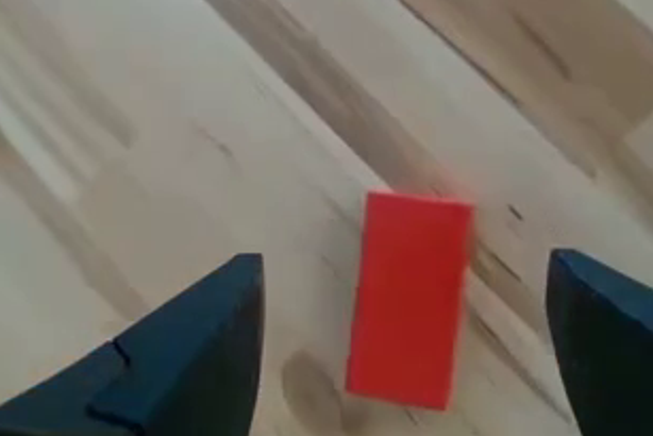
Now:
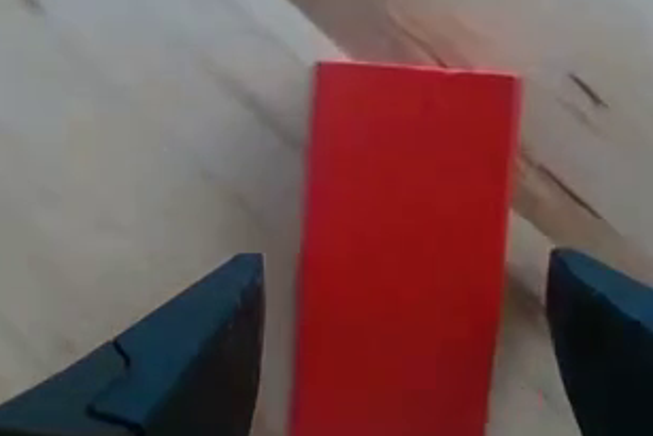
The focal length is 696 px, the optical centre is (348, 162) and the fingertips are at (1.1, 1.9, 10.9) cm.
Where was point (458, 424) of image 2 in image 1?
[434, 382]
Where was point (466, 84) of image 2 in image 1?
[443, 207]
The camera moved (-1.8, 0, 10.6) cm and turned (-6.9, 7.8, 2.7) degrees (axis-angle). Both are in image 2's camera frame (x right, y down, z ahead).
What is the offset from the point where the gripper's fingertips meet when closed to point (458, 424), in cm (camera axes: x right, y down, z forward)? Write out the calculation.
Match in image 1: (434, 382)
Lens distortion: small
Corrected for the turn = (434, 382) rotated by (6.9, -7.8, -2.7) degrees = (346, 289)
Parallax in y = 289 - 424 = -135 px
Pixels from centre = 289 - 162 = 127 px
Depth = (focal length × move down - pixels from centre × move ahead) / parallax = (696 × 0 - 127 × 10.6) / (-135) = (0 - 1346.2) / (-135) = -1346.2 / (-135) = 10.0 cm
Right of the camera = (x - centre x) × depth / focal length = (458 - 348) × 10.0 / 696 = 1.6 cm
Down from the camera = (y - centre y) × depth / focal length = (424 - 162) × 10.0 / 696 = 3.8 cm
From the fingertips = (right, down, depth) - fingertips = (1.6, 3.8, 10.0) - (1.1, 1.9, 10.9) = (0.5, 1.9, -0.9) cm
If I closed now, would that point be between the fingertips? maybe
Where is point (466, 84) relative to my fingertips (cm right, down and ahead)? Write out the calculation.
Match in image 1: (443, 207)
Lens distortion: small
Corrected for the turn = (443, 207) rotated by (6.9, -7.8, -2.7) degrees = (348, 121)
Parallax in x = 348 - 466 = -118 px
Pixels from centre = 348 - 348 = 0 px
Depth = (focal length × move right - pixels from centre × move ahead) / parallax = (696 × (-1.8) - 0 × 10.6) / (-118) = (-1252.8 - 0) / (-118) = -1252.8 / (-118) = 10.6 cm
Right of the camera = (x - centre x) × depth / focal length = (466 - 348) × 10.6 / 696 = 1.8 cm
Down from the camera = (y - centre y) × depth / focal length = (84 - 162) × 10.6 / 696 = -1.2 cm
From the fingertips = (right, down, depth) - fingertips = (1.8, -1.2, 10.6) - (1.1, 1.9, 10.9) = (0.7, -3.1, -0.3) cm
If I closed now, would that point be between the fingertips? no
